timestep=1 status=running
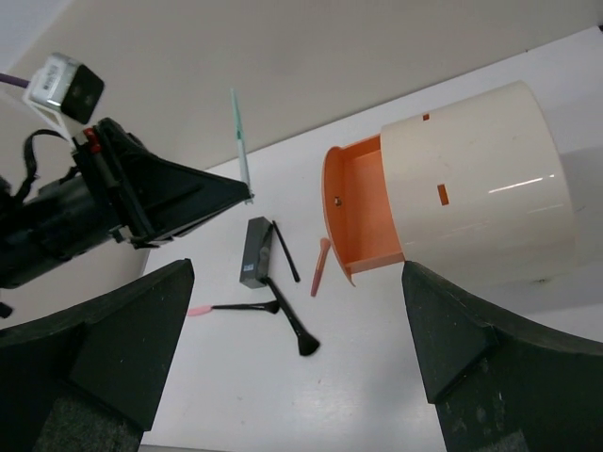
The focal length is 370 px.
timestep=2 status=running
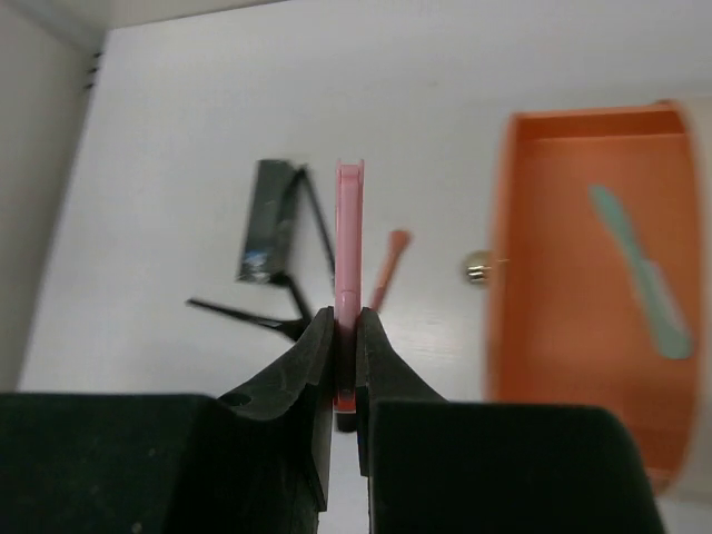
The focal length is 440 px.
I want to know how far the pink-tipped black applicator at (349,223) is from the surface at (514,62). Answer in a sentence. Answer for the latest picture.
A straight line from the pink-tipped black applicator at (349,223) to the surface at (514,62) would be 0.446 m long.
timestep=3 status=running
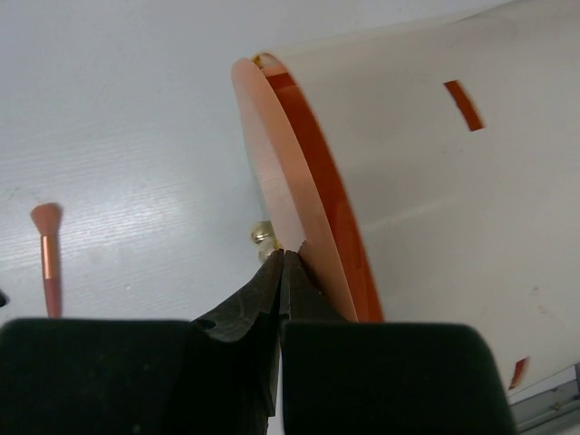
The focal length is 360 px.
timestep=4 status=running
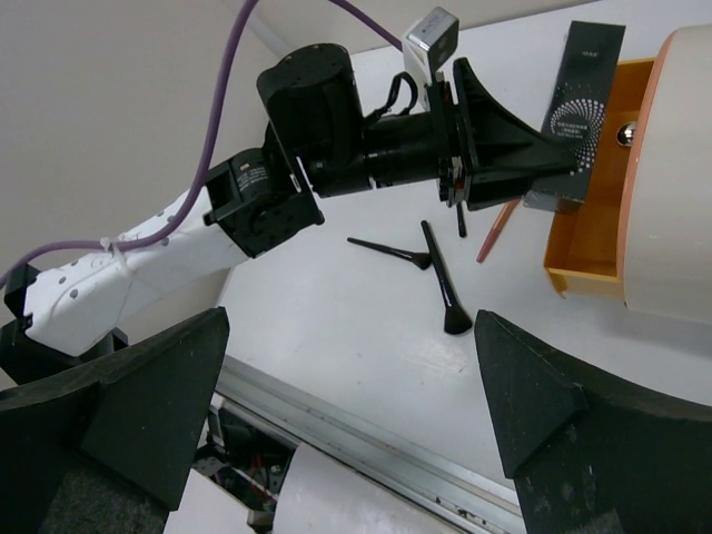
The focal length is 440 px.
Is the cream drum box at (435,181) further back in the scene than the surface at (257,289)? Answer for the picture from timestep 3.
yep
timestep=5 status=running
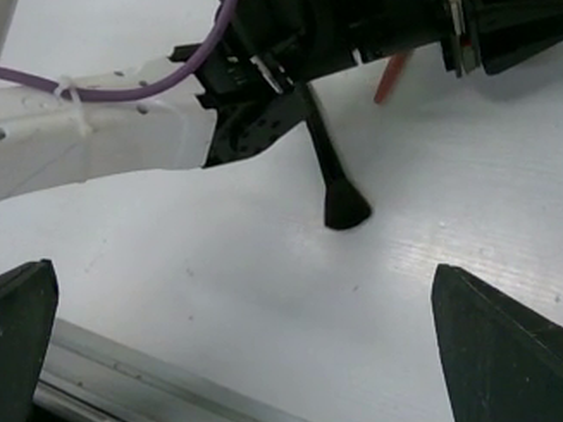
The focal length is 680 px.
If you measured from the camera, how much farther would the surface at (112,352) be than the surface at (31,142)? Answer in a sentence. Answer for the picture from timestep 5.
Taking the surface at (31,142) as the reference, the surface at (112,352) is farther away by 0.282 m.
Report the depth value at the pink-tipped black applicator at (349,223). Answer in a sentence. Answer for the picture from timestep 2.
The distance between the lens and the pink-tipped black applicator at (349,223) is 0.128 m.
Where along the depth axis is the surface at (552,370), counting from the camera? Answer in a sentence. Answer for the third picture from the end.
The surface at (552,370) lies at roughly 0.155 m from the camera.
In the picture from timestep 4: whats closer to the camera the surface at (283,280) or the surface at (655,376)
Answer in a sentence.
Of the surface at (283,280) and the surface at (655,376), the lower depth value goes to the surface at (655,376).
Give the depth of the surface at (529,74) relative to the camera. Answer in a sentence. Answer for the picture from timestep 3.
The camera sees the surface at (529,74) at a depth of 0.139 m.
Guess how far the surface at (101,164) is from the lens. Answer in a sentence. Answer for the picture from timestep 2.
The depth of the surface at (101,164) is 0.677 m.
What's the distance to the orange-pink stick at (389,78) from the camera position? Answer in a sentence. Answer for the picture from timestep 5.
Seen from the camera, the orange-pink stick at (389,78) lies at a depth of 0.542 m.
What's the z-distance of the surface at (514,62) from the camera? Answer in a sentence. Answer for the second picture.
The camera is separated from the surface at (514,62) by 0.481 m.
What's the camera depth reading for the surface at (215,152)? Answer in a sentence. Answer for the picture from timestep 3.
The surface at (215,152) lies at roughly 0.349 m from the camera.
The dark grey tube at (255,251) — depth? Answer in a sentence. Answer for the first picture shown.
Looking through the camera, the dark grey tube at (255,251) is about 0.760 m away.
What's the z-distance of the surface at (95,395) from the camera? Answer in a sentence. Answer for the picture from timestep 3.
As far as I can tell, the surface at (95,395) is 0.030 m from the camera.
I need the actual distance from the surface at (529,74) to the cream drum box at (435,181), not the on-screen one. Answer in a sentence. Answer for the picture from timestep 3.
In the real scene, the surface at (529,74) and the cream drum box at (435,181) are separated by 0.063 m, point to point.
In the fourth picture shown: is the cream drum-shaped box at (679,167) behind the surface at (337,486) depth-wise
nope
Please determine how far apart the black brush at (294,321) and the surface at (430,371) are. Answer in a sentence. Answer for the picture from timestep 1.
The surface at (430,371) lies at a distance from the black brush at (294,321) of about 0.577 m.
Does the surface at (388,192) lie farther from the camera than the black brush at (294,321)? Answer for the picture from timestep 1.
nope
